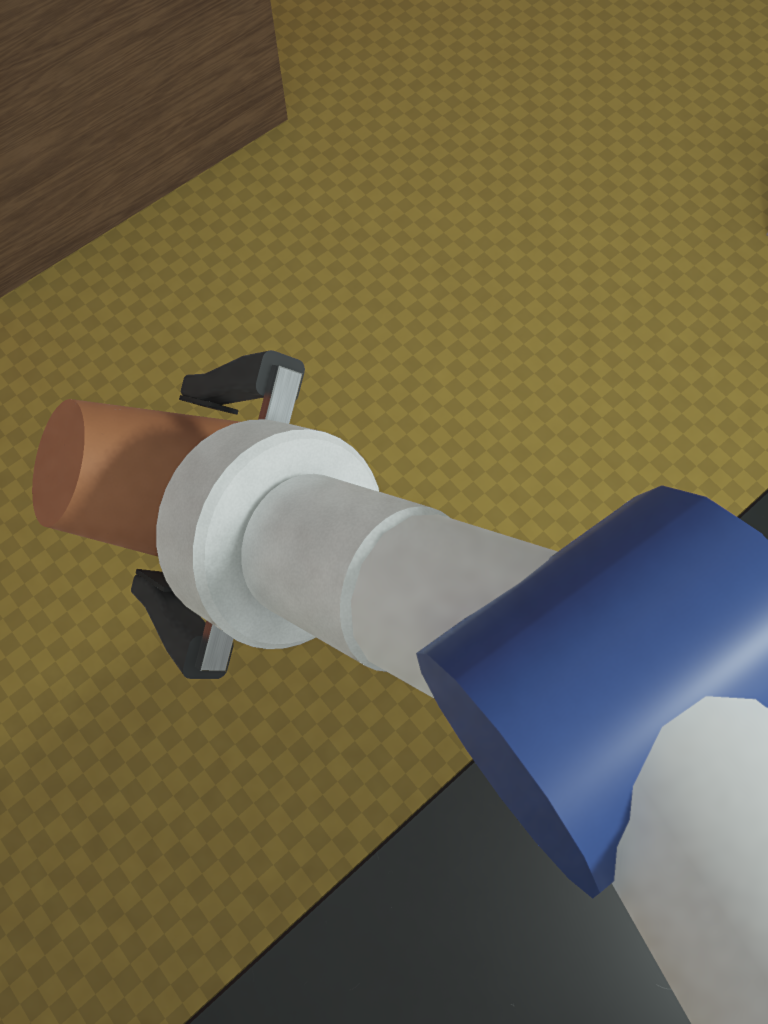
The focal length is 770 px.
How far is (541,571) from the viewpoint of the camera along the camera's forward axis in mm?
176

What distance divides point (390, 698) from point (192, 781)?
1.299ft

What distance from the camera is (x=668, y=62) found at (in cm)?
206.0

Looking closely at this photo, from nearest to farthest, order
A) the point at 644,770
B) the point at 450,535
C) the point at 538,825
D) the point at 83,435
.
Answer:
the point at 644,770 → the point at 538,825 → the point at 450,535 → the point at 83,435

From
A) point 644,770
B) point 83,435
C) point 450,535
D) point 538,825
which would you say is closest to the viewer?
point 644,770

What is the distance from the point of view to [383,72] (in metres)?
2.052

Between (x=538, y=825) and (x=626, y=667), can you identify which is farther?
(x=538, y=825)

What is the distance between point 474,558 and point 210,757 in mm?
1369

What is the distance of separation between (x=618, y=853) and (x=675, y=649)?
0.041m

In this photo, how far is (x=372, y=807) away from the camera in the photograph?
1410mm

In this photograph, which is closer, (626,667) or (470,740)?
(626,667)

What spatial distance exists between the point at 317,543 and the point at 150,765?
1.358 meters

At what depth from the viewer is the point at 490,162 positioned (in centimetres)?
194.2

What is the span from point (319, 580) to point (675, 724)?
109mm

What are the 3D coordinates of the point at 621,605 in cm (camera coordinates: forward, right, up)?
(15.7, 4.8, -1.9)

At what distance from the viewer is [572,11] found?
2.129 metres

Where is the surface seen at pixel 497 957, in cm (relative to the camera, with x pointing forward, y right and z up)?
(50.7, 7.5, -29.3)

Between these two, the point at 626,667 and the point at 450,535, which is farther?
the point at 450,535

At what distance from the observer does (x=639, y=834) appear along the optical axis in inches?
5.70

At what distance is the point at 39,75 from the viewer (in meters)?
1.478

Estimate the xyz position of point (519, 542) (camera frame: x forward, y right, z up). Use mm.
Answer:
(204, 36, -8)

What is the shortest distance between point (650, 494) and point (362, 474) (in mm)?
129

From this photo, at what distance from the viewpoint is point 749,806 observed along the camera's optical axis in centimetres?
13.7
